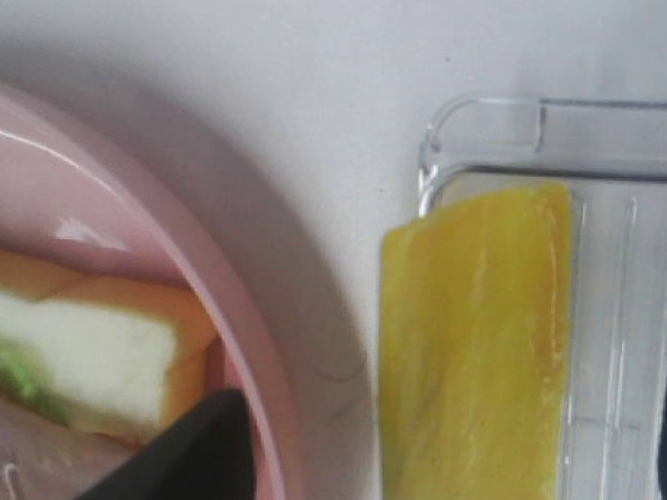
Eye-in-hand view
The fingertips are 5.5 centimetres off the work surface.
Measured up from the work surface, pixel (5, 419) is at 2.9 centimetres.
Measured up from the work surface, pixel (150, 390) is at 2.3 centimetres.
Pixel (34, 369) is 2.3 centimetres above the work surface.
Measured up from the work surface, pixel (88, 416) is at 2.3 centimetres.
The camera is 16.6 centimetres above the work surface.
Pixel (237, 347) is 3.0 centimetres above the work surface.
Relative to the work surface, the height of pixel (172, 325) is 2.0 centimetres.
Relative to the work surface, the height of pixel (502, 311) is 1.7 centimetres.
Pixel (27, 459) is 3.0 centimetres above the work surface.
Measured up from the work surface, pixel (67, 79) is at 0.0 centimetres.
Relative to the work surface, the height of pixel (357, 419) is 0.0 centimetres.
